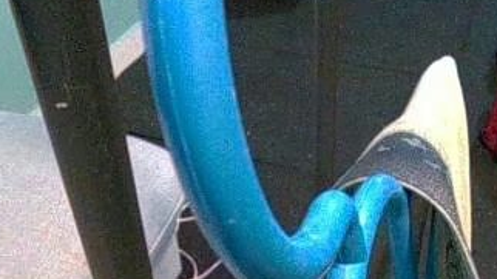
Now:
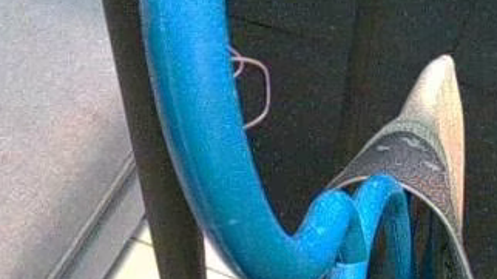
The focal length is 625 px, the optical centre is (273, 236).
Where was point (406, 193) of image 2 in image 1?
on the gripper
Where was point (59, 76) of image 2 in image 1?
[52, 225]
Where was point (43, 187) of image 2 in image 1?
out of view
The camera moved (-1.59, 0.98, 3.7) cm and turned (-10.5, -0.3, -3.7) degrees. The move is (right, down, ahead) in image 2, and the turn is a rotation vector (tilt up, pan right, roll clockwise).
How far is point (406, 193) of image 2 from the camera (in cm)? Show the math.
In image 1: it moves with the camera, so can't triangulate
Depth ≈ 12.4 cm
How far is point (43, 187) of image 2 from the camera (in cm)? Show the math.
In image 1: out of view, so can't triangulate
Depth ≈ 54.4 cm
